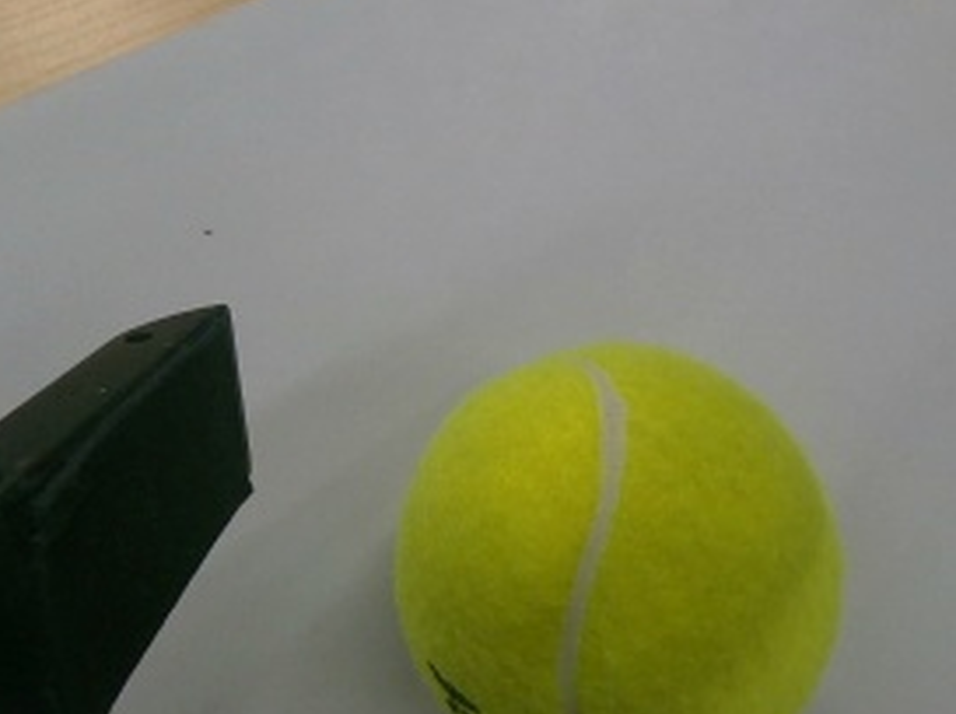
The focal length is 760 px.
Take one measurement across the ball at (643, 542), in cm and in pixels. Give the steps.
Actual size ≈ 6.2 cm
Edges: (400, 542), (838, 542)
Size in pixels = 838 - 400 = 438 px
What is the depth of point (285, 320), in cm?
16.1
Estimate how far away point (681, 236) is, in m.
0.193
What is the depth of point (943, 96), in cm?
23.7
